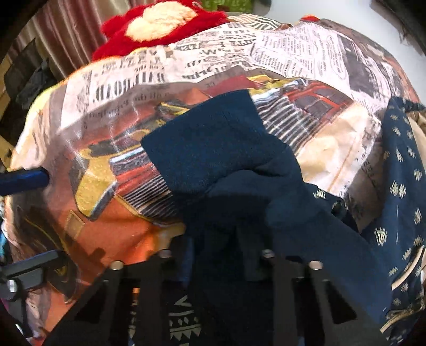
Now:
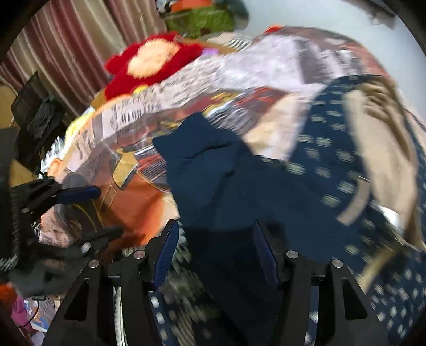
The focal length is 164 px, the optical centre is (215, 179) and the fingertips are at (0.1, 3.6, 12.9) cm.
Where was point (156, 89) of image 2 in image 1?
[161, 51]
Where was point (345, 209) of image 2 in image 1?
[397, 278]
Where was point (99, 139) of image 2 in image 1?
[55, 129]
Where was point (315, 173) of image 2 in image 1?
[394, 243]
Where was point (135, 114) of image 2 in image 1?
[121, 87]
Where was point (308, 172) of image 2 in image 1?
[388, 242]
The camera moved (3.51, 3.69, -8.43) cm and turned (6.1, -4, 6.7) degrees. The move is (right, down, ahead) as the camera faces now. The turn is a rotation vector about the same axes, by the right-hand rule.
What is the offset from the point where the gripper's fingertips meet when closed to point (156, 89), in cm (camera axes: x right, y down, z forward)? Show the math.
In image 1: (161, 51)
Lens distortion: too large to triangulate
Depth ≈ 22.5 cm
Right of the camera ≈ -9.5 cm
Down from the camera ≈ -14.7 cm
Offset = (right, down, depth) − fingertips = (-9.5, -14.7, 22.5) − (0.1, 3.6, 12.9) = (-9.6, -18.3, 9.6) cm
Between the fingers? no
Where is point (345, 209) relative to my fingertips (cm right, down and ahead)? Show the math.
In image 1: (397, 278)
Lens distortion: too large to triangulate
Depth ≈ 11.3 cm
Right of the camera ≈ 12.0 cm
Down from the camera ≈ 2.8 cm
Offset = (right, down, depth) − fingertips = (12.0, 2.8, 11.3) − (0.1, 3.6, 12.9) = (11.9, -0.8, -1.6) cm
Between the fingers? no
